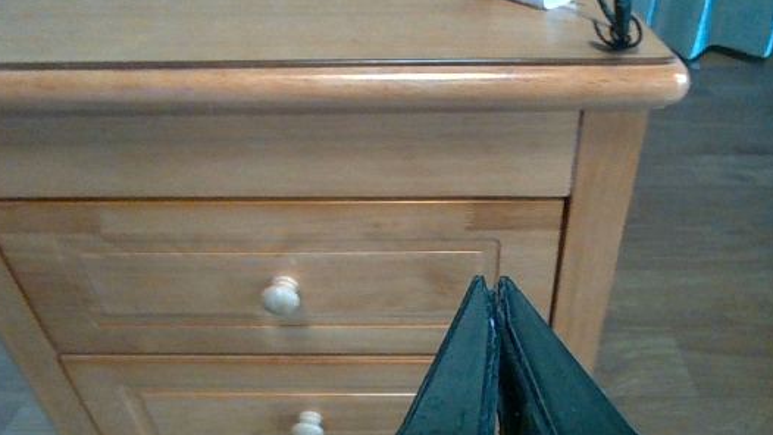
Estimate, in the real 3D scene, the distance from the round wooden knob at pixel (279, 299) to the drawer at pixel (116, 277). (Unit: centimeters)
About 11.9 centimeters.

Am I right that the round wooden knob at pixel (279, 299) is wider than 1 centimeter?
yes

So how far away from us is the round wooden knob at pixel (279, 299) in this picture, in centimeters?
I'd say 38.2 centimeters.

